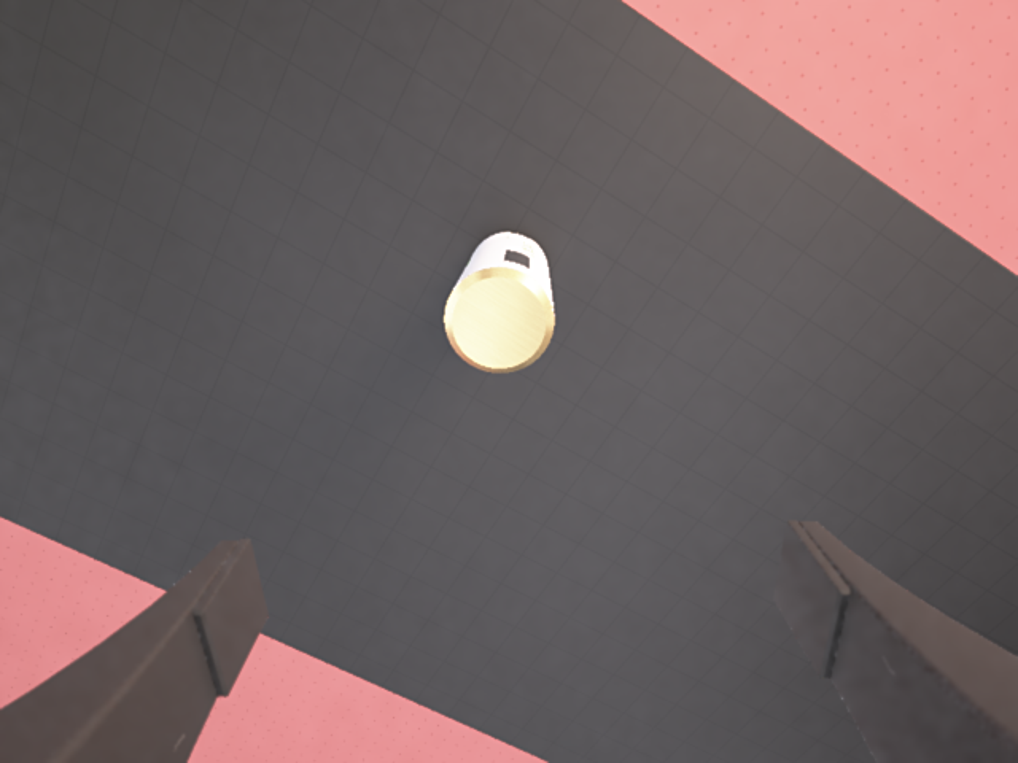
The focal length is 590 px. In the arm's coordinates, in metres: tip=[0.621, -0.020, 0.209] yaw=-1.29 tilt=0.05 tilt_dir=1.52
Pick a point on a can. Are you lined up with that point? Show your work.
Can: pixel (501, 305)
Going straight down, the gripper lands at: (527, 302)
Error right in the picture ~ -0.012 m
Error up in the picture ~ -0.002 m
Picture right, in the arm's axes = (cos(yaw), sin(yaw)) = (cos(-1.29), sin(-1.29)) = (0.277, -0.961)
Picture up, in the arm's axes = (-sin(yaw), cos(yaw)) = (0.961, 0.277)
Move = error right * picture right + error up * picture up = -0.012 * (0.277, -0.961) + (-0.002) * (0.961, 0.277) = (-0.005, 0.011) m
New position = tip + move = (0.621, -0.020) + (-0.005, 0.011) = (0.616, -0.009) m
Length of the move = sqrt((-0.005)**2 + 0.011**2) = 0.012 m
Lined up (within 0.02 m)? 0.012 < 0.02, so yes
